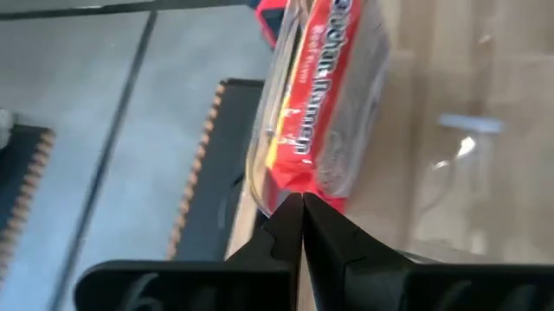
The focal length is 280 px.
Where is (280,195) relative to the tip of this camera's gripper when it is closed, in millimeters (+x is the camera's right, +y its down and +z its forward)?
(-9, -1, 23)

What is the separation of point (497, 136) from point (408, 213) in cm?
8.4

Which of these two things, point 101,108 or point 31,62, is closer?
point 101,108

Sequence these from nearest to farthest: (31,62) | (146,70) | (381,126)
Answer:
(381,126)
(146,70)
(31,62)

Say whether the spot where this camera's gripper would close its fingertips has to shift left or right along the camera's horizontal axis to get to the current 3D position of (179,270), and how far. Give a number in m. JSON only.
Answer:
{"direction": "left", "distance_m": 0.022}

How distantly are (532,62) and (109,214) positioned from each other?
161.3cm

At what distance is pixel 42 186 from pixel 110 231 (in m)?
0.63

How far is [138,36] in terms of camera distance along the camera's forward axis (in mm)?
1666

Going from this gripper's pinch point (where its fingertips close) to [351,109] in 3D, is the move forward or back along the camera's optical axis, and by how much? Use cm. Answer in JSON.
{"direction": "forward", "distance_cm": 4.2}

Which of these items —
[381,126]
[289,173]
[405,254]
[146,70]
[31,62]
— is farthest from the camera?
[31,62]

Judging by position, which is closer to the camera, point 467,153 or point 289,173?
point 289,173

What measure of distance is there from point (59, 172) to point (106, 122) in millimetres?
408

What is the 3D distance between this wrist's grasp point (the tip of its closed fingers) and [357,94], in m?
0.08

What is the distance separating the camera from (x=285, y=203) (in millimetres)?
93

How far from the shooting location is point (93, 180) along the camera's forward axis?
1.49 metres

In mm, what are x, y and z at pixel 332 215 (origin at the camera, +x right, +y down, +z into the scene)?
(16, 17, 84)

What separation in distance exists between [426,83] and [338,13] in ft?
0.42

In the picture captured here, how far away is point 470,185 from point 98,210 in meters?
1.64

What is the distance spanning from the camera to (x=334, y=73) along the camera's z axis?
0.13m

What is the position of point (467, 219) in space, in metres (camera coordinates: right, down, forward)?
(0.130, 0.043, 0.192)

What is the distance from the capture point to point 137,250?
128.5cm

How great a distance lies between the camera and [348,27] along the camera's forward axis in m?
0.13

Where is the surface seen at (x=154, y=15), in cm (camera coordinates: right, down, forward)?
(-74.8, -86.1, 167.1)

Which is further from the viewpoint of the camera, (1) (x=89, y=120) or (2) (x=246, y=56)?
(1) (x=89, y=120)

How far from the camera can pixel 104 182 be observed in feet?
4.78

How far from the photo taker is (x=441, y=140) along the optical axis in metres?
0.21

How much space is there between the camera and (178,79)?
1.47 m
